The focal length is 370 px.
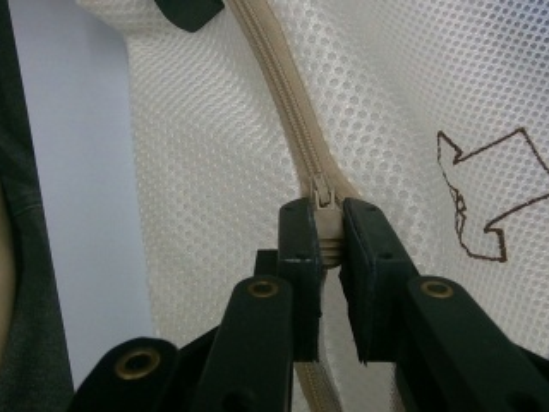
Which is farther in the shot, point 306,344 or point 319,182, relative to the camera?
point 319,182

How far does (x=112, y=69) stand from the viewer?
0.607ft

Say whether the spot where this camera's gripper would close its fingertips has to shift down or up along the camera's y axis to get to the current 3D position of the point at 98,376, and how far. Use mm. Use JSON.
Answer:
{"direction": "down", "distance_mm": 18}

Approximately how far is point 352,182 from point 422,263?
3.9cm

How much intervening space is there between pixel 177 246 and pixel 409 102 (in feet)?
0.39

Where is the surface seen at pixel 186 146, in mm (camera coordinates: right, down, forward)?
(-36, -24, 154)

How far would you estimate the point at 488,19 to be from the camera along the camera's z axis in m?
0.17

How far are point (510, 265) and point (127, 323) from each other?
0.17 metres

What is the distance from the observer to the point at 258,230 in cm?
12.6

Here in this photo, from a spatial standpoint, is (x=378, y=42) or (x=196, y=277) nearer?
(x=196, y=277)

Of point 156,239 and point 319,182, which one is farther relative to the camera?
point 156,239

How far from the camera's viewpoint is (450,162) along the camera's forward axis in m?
0.17

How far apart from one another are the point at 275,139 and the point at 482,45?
0.398 feet

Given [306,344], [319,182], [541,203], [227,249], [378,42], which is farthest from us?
[378,42]

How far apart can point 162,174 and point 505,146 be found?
0.502 feet

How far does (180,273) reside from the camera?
15.1cm

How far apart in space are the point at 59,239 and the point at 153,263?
52mm

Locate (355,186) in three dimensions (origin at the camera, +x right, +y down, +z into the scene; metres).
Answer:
(0.027, -0.006, 0.121)

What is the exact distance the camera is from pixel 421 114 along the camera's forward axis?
168mm

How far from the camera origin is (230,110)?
14.7 cm

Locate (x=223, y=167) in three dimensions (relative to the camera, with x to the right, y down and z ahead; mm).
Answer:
(-18, -14, 134)

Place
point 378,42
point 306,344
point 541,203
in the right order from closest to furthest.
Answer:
point 306,344 < point 541,203 < point 378,42

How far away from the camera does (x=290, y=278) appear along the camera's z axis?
0.244 ft

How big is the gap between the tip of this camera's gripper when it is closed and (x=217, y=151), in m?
0.05

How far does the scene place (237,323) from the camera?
2.35 inches

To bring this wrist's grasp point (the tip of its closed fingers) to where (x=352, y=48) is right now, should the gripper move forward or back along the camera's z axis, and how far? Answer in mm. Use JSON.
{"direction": "forward", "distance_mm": 33}

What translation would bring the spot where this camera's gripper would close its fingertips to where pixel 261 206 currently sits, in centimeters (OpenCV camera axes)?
(-1.9, -0.6, 1.1)
